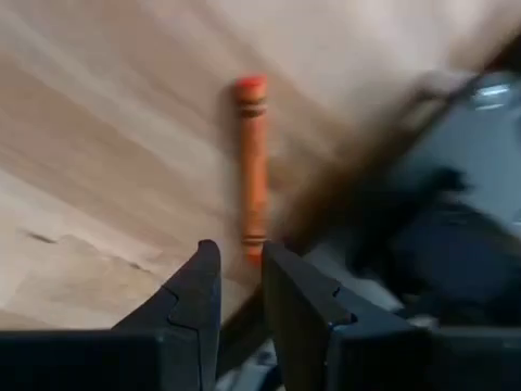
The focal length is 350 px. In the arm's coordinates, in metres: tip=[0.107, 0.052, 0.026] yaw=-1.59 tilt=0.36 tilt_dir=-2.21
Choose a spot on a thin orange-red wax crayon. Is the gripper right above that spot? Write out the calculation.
Thin orange-red wax crayon: at (251, 87)
Where the gripper would land: (208, 187)
Offset right in the image ≈ 0.014 m
Offset up in the image ≈ 0.040 m
Image right, in the arm's axes = (cos(yaw), sin(yaw)) = (cos(-1.59), sin(-1.59)) = (-0.019, -1.000)
Image up, in the arm's axes = (-sin(yaw), cos(yaw)) = (1.000, -0.019)
Move = offset right × image right + offset up × image up = 0.014 × (-0.019, -1.000) + 0.040 × (1.000, -0.019) = (0.040, -0.015) m
Target = tip + move = (0.107, 0.052) + (0.040, -0.015) = (0.147, 0.037) m
Length of the move = √(0.040² + (-0.015)²) = 0.043 m
Lined up (within 0.02 m)? 0.043 ≥ 0.02, so no
